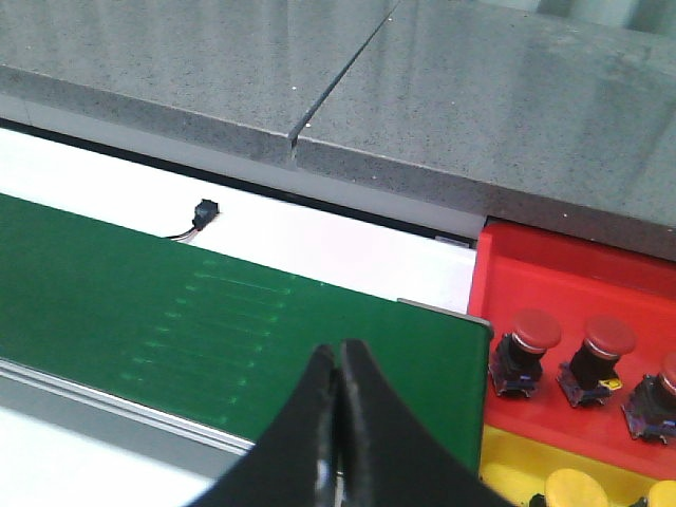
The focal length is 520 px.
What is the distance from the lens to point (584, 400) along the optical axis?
0.433m

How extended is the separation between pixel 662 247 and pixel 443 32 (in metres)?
0.526

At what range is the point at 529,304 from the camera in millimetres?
526

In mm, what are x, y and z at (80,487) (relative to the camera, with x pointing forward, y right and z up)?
(364, -176, -171)

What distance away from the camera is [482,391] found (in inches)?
14.54

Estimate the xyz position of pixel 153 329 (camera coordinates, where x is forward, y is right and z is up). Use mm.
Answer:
(383, -133, -64)

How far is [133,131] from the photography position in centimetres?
63.3

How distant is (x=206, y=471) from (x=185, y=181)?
0.367m

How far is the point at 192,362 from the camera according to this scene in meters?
0.365

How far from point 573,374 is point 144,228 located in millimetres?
444

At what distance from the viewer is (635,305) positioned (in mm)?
539

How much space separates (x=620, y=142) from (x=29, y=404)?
2.158ft

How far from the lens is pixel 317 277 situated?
53.7 centimetres

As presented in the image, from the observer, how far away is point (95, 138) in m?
0.663

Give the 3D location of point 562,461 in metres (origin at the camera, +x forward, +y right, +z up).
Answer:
(0.380, 0.165, -0.159)

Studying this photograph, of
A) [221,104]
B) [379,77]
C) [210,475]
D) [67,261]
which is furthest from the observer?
[379,77]

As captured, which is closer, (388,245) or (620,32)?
(388,245)

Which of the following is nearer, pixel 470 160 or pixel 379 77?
pixel 470 160

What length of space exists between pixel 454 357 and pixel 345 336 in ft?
0.269

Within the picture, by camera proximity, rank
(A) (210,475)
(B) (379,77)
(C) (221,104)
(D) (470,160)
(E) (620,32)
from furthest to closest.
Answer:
(E) (620,32) → (B) (379,77) → (C) (221,104) → (D) (470,160) → (A) (210,475)

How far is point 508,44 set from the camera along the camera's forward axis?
2.799 feet

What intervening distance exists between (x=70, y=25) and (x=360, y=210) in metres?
0.488

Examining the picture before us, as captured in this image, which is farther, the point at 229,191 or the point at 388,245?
the point at 229,191
